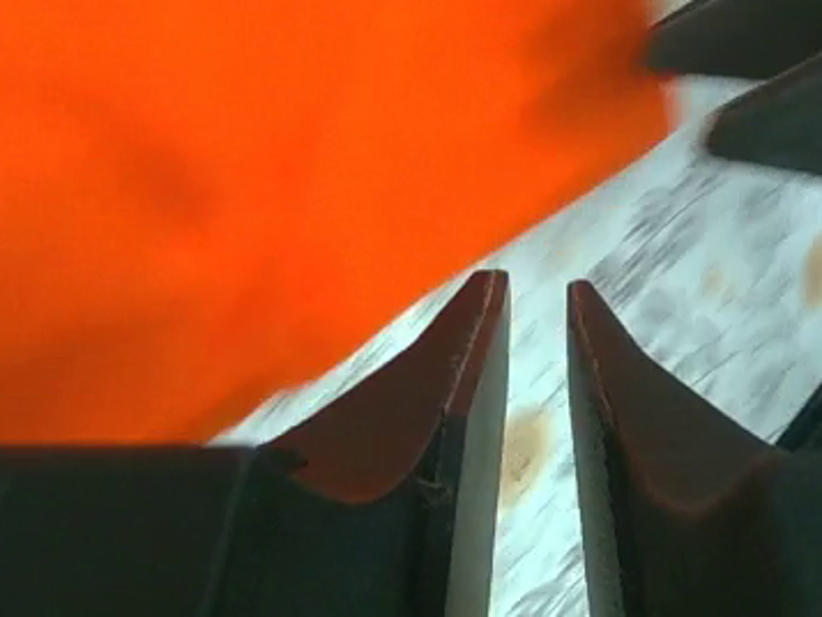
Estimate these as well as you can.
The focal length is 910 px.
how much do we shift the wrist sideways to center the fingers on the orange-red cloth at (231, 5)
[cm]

5.6 centimetres to the left

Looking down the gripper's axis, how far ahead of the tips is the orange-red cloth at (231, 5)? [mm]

51 millimetres

